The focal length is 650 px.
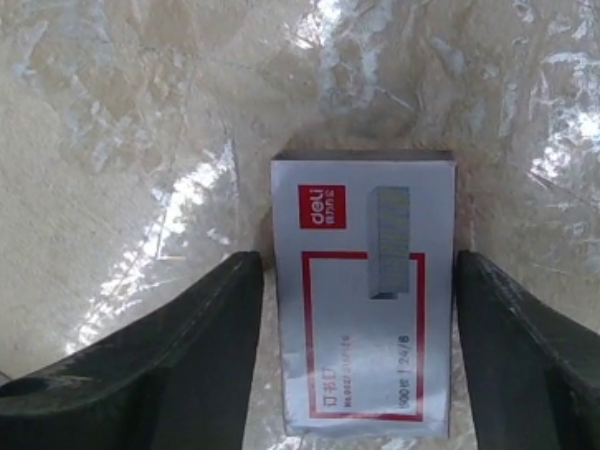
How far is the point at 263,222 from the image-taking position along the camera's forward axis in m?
0.15

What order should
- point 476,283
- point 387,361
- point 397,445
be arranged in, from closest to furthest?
point 476,283, point 387,361, point 397,445

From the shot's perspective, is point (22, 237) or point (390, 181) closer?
point (390, 181)

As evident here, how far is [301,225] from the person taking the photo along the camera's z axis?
139 mm

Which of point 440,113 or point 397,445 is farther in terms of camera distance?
point 397,445

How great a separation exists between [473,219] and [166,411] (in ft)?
0.29

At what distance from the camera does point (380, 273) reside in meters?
0.14

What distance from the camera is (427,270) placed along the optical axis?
0.14 meters

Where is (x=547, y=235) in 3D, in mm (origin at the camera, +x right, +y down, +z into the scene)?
(57, 3, 145)

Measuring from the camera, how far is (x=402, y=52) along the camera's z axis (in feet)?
0.45

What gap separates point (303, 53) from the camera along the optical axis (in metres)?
0.14

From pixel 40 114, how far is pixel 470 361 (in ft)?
0.36

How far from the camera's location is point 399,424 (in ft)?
0.50

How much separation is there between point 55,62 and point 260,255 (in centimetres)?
6.3

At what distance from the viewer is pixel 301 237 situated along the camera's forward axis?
140mm

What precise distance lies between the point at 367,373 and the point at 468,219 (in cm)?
4.2

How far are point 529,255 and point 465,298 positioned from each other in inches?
0.87

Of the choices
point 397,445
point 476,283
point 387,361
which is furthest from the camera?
point 397,445

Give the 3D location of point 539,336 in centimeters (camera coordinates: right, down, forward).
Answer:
(3.5, 1.6, 9.2)

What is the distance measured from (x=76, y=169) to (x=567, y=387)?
0.402 ft

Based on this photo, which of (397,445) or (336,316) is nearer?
(336,316)

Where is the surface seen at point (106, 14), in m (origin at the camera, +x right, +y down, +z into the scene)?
(-0.042, -0.046, 0.144)

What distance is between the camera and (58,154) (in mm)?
157
